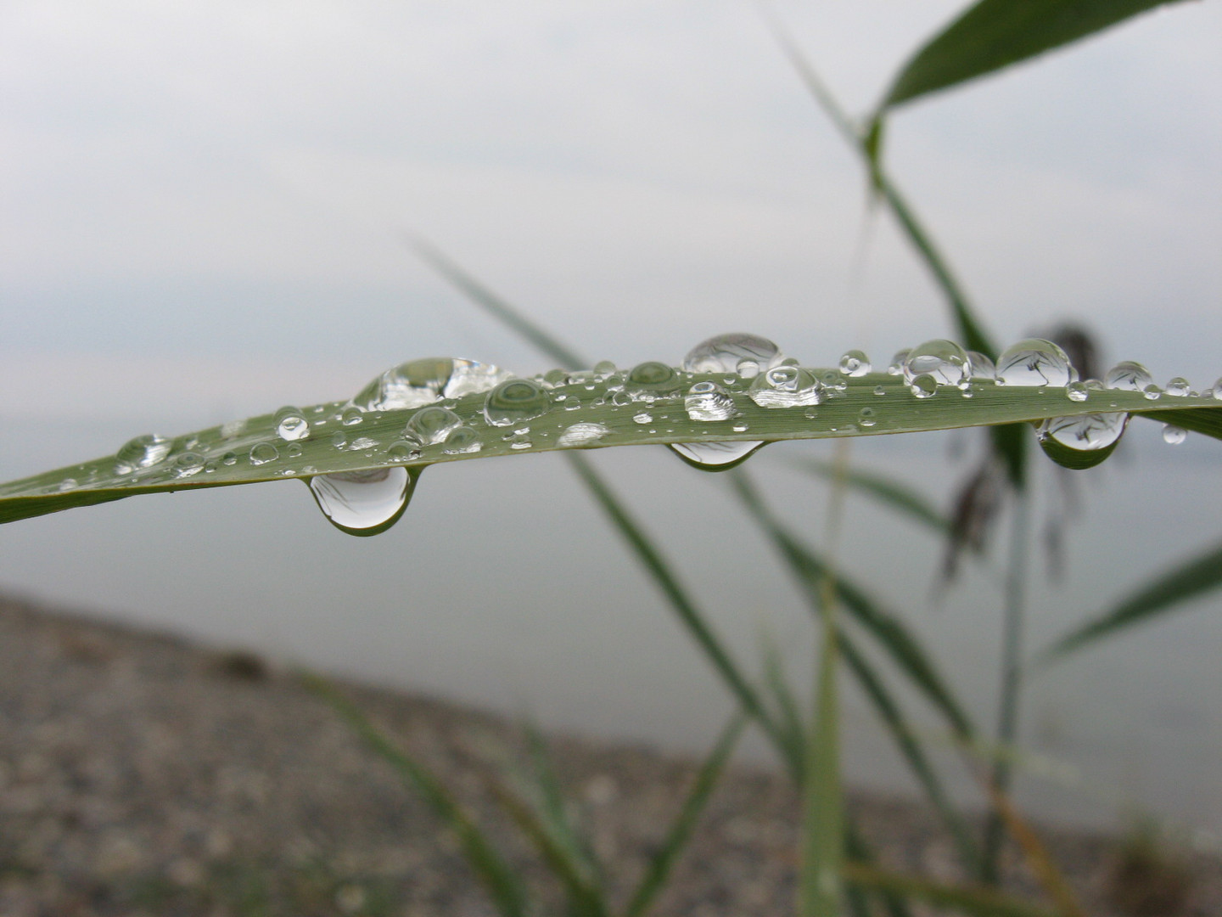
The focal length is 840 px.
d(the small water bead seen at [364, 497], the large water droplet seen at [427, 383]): 0.01 m.
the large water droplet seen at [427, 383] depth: 0.04 m.
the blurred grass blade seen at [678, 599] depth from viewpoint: 0.08 m.
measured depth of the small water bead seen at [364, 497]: 0.04 m.
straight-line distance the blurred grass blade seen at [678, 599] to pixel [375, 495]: 0.04 m.
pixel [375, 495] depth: 0.04 m.
